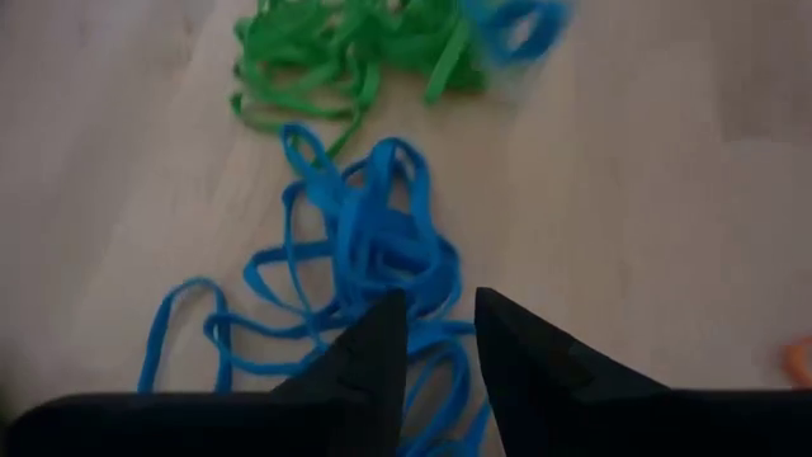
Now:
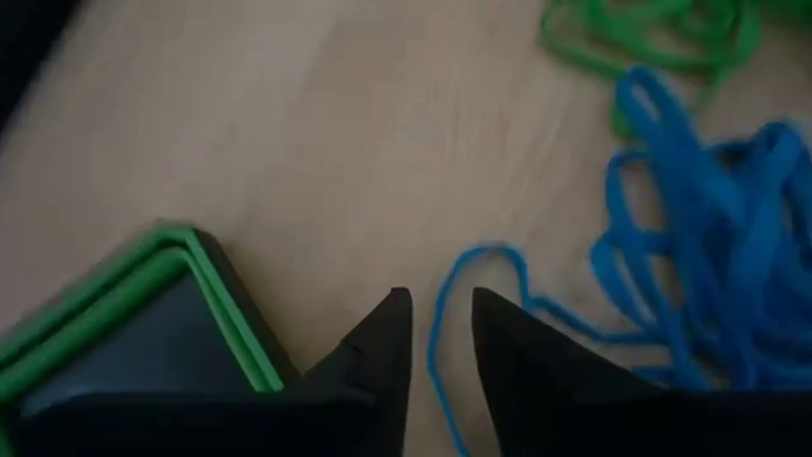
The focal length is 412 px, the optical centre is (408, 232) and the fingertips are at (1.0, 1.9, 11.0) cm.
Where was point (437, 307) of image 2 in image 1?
[151, 343]
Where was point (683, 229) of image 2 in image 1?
[331, 234]
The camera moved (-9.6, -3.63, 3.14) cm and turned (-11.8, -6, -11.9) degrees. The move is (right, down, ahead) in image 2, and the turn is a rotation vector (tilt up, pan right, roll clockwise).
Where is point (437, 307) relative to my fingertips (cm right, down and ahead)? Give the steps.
Same point in image 1: (151, 343)
Lens distortion: small
With the camera's turn undone = (151, 343) rotated by (11.8, 6, 11.9) degrees = (204, 206)
Disparity in x = 204 − 437 = -233 px
Pixels from centre = 204 − 408 = -204 px
Depth = (focal length × move right − pixels from centre × move ahead) ÷ disparity = (412 × (-9.6) − (-204) × 3.14) ÷ (-233) = (-3955.2 − (-640.56)) ÷ (-233) = -3314.64 ÷ (-233) = 14.2 cm
Right of the camera = (x − centre x) × depth ÷ focal length = (437 − 408) × 14.2 ÷ 412 = 1.0 cm
Down from the camera = (y − centre y) × depth ÷ focal length = (307 − 232) × 14.2 ÷ 412 = 2.6 cm
Offset = (right, down, depth) − fingertips = (1.0, 2.6, 14.2) − (1.0, 1.9, 11.0) = (0.0, 0.7, 3.2) cm
Between the fingers? no
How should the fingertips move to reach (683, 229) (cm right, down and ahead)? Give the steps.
Same point in image 1: (331, 234)
Lens distortion: small
With the camera's turn undone = (331, 234) rotated by (11.8, 6, 11.9) degrees = (384, 137)
Disparity in x = 384 − 683 = -299 px
Pixels from centre = 384 − 408 = -24 px
Depth = (focal length × move right − pixels from centre × move ahead) ÷ disparity = (412 × (-9.6) − (-24) × 3.14) ÷ (-299) = (-3955.2 − (-75.36)) ÷ (-299) = -3879.84 ÷ (-299) = 13.0 cm
Right of the camera = (x − centre x) × depth ÷ focal length = (683 − 408) × 13.0 ÷ 412 = 8.7 cm
Down from the camera = (y − centre y) × depth ÷ focal length = (229 − 232) × 13.0 ÷ 412 = -0.1 cm
Offset = (right, down, depth) − fingertips = (8.7, -0.1, 13.0) − (1.0, 1.9, 11.0) = (7.7, -2.0, 2.0) cm
Between the fingers? no
